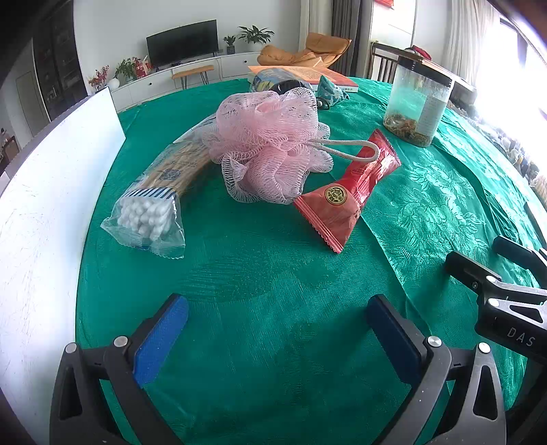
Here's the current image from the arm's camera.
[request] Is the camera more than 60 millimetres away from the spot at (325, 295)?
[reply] Yes.
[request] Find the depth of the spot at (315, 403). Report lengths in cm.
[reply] Approximately 8 centimetres.
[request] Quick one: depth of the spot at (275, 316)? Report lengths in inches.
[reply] Approximately 4 inches.
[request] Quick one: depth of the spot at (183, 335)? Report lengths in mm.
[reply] Approximately 100 millimetres.
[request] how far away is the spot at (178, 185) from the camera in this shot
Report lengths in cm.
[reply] Approximately 13 centimetres.
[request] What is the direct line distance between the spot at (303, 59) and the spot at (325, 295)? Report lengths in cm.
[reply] Approximately 193 centimetres.
